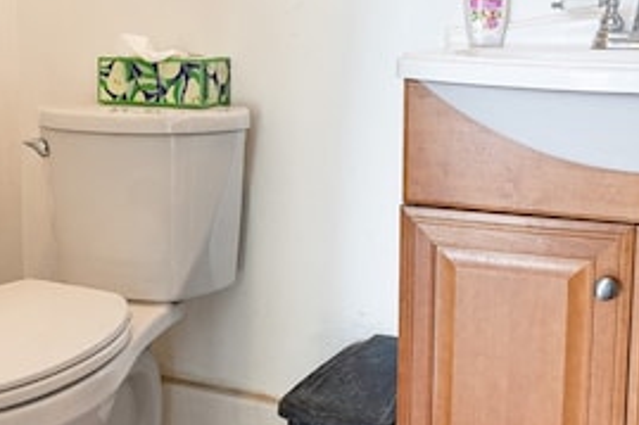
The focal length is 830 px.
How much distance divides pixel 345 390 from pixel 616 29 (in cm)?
73

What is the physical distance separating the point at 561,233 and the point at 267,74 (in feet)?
2.51

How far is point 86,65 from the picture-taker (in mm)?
1798

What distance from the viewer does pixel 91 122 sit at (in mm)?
1480

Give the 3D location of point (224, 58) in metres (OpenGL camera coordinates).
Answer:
(-0.19, 0.31, -1.66)

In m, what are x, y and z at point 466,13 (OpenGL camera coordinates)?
(0.26, 0.35, -1.41)

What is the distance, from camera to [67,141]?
152 cm

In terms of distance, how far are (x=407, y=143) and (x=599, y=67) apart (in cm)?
28

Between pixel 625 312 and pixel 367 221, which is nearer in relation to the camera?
pixel 625 312

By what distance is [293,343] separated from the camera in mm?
1727

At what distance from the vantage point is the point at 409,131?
112cm

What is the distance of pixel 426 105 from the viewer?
110 centimetres

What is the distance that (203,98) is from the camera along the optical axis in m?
1.58

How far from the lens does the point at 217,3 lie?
1641 mm

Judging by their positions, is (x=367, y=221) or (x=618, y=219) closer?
(x=618, y=219)

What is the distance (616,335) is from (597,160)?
0.22 metres

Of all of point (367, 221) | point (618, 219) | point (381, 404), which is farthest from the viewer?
point (367, 221)

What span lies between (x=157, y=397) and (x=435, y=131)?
35.0 inches

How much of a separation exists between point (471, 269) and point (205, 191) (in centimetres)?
62

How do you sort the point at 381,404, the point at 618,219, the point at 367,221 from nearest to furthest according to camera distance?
the point at 618,219
the point at 381,404
the point at 367,221

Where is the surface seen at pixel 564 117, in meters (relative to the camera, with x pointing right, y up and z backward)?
(0.29, 0.12, -0.99)

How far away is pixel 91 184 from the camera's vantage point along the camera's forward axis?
1.53m

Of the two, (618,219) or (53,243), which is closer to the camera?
(618,219)
